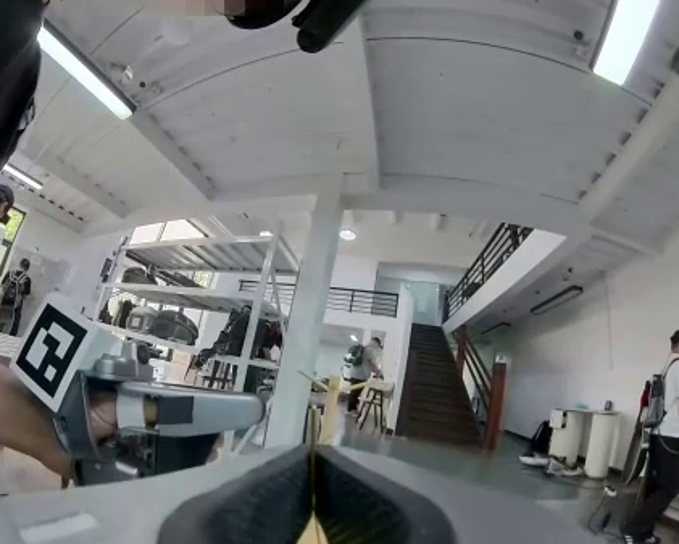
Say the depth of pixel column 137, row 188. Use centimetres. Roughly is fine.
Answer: approximately 304 centimetres
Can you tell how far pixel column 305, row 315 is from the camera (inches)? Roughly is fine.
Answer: approximately 81 inches
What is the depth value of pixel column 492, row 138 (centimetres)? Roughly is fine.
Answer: approximately 187 centimetres
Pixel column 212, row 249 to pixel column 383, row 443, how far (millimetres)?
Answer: approximately 3296 millimetres
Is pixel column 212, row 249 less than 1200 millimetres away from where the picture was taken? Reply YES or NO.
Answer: NO
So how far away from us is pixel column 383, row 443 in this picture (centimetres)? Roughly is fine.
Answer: approximately 289 centimetres
